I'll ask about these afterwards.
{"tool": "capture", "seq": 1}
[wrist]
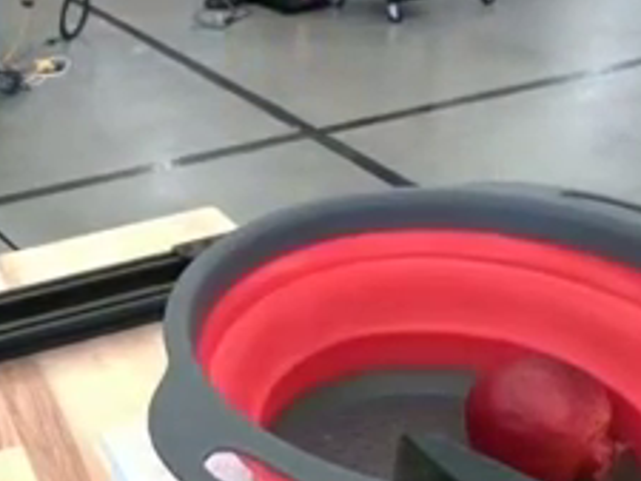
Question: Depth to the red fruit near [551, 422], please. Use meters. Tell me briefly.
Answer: 0.36 metres.

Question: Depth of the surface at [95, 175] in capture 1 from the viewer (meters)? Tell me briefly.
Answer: About 3.16 metres from the camera.

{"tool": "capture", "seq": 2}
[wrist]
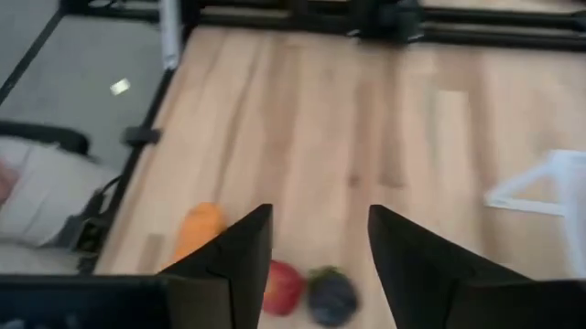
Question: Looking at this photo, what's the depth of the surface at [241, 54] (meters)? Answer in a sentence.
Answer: It's about 0.54 metres away.

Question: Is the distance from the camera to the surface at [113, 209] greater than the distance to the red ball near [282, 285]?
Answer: yes

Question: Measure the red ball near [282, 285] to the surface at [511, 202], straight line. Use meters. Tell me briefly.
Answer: 0.33 metres or so.

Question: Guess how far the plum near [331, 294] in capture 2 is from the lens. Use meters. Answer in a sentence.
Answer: The plum near [331, 294] in capture 2 sits about 0.32 metres away.

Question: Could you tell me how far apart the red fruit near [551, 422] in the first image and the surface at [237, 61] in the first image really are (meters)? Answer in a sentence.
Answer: The distance is about 4.10 metres.

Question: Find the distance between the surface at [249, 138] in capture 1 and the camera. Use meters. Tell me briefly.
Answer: Looks like 3.46 metres.

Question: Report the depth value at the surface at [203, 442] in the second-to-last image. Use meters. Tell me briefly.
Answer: Somewhere near 0.26 metres.

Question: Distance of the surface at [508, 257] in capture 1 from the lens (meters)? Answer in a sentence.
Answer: I'd say 0.41 metres.

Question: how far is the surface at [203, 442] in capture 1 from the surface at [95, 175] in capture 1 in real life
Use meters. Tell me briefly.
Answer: About 3.01 metres apart.

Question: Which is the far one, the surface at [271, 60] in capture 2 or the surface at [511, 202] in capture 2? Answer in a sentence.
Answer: The surface at [271, 60] in capture 2 lies farther out.

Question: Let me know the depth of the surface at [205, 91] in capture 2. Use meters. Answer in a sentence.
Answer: The depth is 0.51 metres.

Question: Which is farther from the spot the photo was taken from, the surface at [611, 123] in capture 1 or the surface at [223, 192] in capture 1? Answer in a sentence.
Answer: The surface at [611, 123] in capture 1 is more distant.

